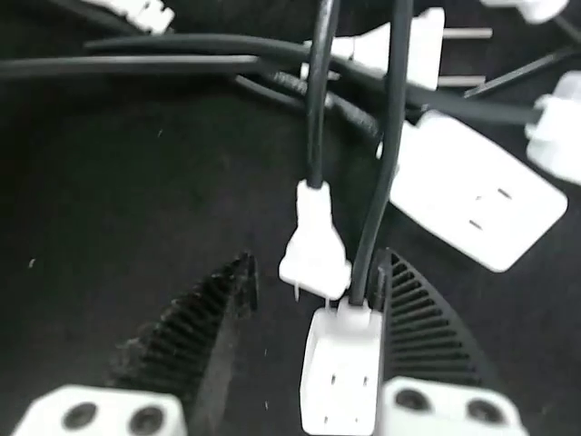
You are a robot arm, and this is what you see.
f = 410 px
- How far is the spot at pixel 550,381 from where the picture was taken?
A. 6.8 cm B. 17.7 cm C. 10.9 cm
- B
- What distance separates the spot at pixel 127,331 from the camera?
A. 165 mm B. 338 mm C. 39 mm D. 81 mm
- A
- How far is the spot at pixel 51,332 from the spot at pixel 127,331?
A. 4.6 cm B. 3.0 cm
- B
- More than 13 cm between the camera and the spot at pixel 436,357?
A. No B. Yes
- A
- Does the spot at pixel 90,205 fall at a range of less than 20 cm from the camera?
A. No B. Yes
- B
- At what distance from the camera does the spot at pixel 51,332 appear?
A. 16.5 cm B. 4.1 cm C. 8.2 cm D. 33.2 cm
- A
